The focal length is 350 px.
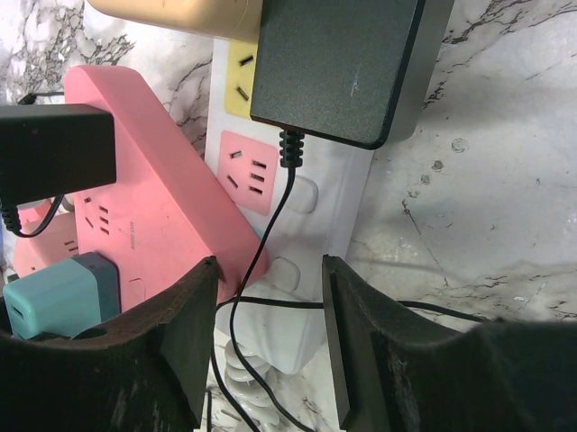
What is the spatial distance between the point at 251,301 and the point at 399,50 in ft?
0.423

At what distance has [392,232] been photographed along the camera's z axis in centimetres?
16.8

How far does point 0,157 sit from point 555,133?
202mm

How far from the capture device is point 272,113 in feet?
0.345

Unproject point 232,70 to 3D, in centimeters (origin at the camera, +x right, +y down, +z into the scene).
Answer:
(-2.6, -6.5, 15.5)

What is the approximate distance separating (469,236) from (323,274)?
65 millimetres

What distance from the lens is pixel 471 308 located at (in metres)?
0.158

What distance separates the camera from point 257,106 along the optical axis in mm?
107

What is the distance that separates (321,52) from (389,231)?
100 mm

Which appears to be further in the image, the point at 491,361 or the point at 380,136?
the point at 380,136

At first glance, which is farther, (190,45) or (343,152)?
(190,45)

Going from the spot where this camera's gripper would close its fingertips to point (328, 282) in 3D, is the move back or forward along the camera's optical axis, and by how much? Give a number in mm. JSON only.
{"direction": "back", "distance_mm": 19}

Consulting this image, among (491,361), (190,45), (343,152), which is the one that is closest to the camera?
(491,361)

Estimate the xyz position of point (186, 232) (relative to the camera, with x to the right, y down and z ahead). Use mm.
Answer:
(-46, 6, 156)

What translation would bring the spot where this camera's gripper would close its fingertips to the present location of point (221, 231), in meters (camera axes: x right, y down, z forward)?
(-0.026, -0.014, 0.010)

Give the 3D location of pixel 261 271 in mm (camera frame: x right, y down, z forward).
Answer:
(-14, 26, 171)

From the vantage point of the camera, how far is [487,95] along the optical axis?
13.3cm

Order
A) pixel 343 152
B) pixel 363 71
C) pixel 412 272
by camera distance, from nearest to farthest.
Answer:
pixel 363 71, pixel 343 152, pixel 412 272

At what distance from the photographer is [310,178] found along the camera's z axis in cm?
15.0

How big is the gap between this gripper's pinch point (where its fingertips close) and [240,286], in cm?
2.7

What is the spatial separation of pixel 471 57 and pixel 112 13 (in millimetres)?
125

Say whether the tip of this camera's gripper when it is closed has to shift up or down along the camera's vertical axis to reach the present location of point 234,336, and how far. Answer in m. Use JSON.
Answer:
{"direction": "down", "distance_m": 0.049}

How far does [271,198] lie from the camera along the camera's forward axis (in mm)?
163

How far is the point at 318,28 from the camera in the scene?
91 mm

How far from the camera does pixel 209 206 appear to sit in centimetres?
16.3

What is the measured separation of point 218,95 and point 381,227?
0.099m

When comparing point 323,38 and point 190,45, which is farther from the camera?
point 190,45
